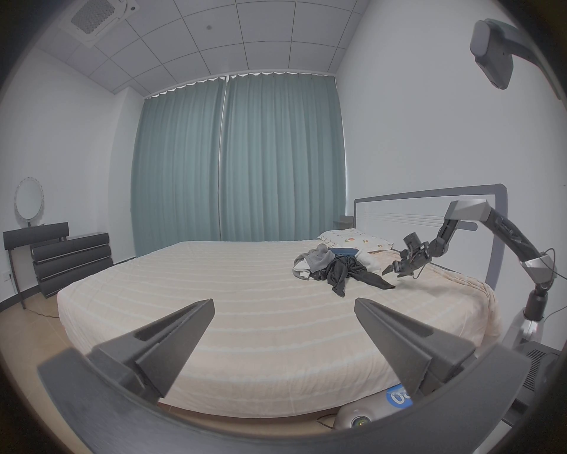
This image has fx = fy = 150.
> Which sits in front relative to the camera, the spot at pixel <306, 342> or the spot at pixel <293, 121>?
spot at pixel <306, 342>
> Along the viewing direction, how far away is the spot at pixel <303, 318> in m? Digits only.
0.43
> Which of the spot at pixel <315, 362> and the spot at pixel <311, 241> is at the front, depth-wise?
spot at pixel <315, 362>
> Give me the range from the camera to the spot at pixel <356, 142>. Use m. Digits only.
1.56
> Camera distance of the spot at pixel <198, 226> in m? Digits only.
1.96
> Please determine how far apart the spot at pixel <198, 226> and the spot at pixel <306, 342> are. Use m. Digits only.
2.06
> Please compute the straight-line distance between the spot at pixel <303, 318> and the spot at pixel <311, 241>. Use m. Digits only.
1.19
